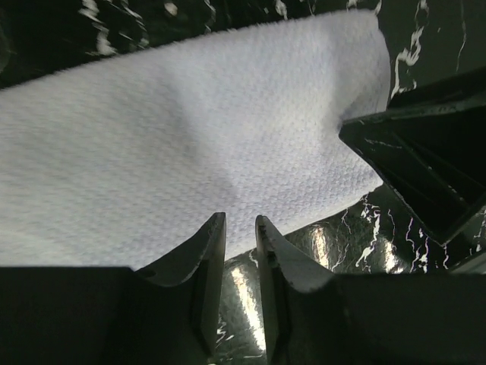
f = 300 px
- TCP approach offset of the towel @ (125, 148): 2.4 centimetres
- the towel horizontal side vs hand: left
